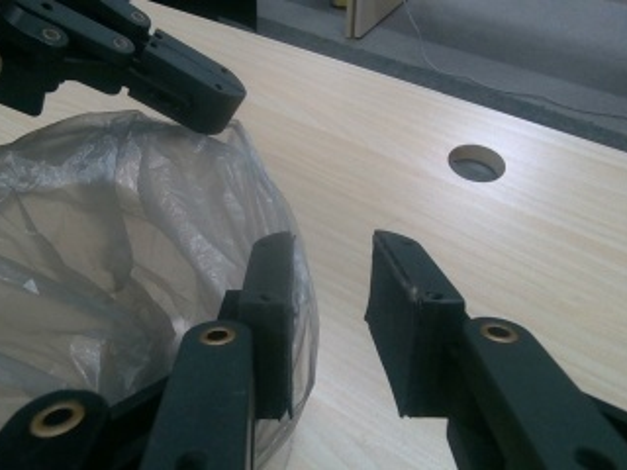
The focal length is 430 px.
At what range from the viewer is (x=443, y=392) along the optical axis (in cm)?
8.0

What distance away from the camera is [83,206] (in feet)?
0.525

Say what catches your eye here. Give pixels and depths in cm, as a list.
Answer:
- bag (75, 243): 16.3 cm

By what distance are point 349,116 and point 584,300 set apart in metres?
0.263

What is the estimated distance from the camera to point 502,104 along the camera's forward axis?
1.534m

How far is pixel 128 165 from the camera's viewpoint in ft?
0.529

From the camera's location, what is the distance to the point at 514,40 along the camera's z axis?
1.801 m

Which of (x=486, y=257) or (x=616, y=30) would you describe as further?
(x=616, y=30)

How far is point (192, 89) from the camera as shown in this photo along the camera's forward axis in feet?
0.532

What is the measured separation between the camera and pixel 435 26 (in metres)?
1.873

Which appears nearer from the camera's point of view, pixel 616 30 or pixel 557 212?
pixel 557 212

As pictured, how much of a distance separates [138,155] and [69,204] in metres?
0.032

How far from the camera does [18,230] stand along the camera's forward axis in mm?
158

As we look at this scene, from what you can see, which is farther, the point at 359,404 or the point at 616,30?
the point at 616,30

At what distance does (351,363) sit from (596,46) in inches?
80.37

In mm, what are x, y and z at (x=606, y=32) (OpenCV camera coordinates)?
(1225, -850, 1833)

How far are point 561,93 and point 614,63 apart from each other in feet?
1.029

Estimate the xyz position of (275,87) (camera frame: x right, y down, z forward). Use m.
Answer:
(-0.043, -0.165, 0.474)
